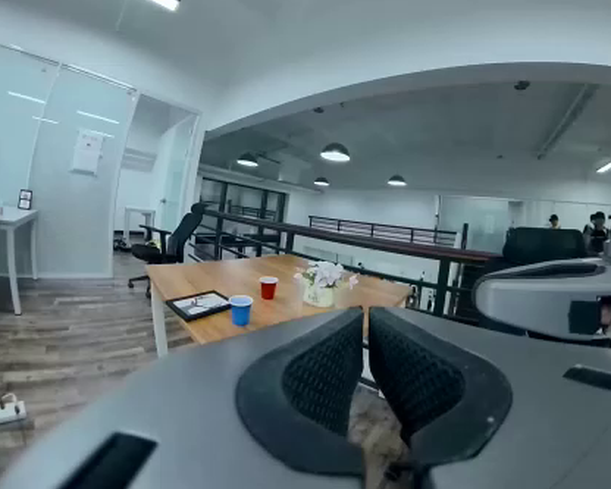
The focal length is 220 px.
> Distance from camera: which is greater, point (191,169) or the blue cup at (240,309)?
point (191,169)
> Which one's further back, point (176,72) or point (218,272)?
point (176,72)
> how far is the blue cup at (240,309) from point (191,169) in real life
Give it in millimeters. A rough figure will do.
3226 millimeters
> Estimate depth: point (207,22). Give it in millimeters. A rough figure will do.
2198 millimeters
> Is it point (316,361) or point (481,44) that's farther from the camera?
point (481,44)
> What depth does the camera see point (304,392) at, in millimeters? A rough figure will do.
73 millimeters
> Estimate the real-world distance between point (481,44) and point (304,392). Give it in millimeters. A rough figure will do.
1796 millimeters
